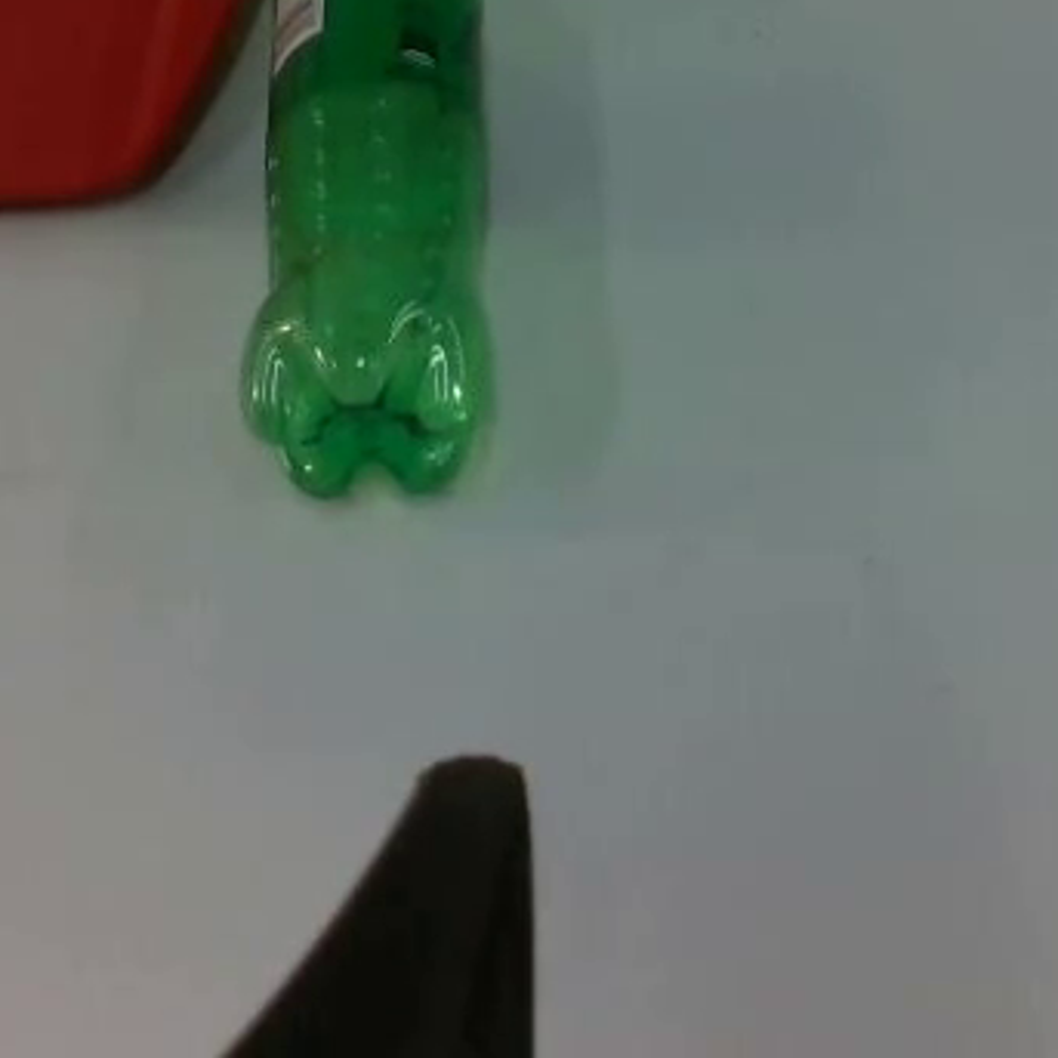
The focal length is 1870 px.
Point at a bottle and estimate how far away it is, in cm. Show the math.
Location: (371, 350)
Edges: (265, 150), (484, 167)
Size in pixels = √((484 - 265)² + (167 - 150)²) = 220 px
Physical size ≈ 5.8 cm
Distance from the camera = focal length · physical size / size in pixels = 1870 · 5.8 / 220 = 49.3 cm
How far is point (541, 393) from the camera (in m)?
0.501
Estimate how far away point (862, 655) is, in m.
0.447
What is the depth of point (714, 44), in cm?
58.7
